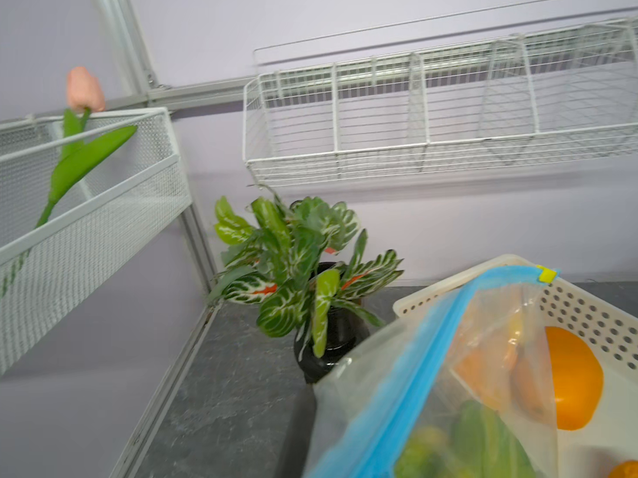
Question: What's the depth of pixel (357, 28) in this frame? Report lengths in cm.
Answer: It's roughly 42 cm from the lens.

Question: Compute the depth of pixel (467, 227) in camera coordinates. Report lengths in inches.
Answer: Somewhere near 23 in.

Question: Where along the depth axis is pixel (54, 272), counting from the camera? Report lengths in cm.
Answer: It's 19 cm away.

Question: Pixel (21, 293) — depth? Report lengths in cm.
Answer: I'd say 17 cm.

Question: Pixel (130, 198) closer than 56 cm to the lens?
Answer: Yep.

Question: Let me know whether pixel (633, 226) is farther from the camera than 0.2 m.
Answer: Yep.

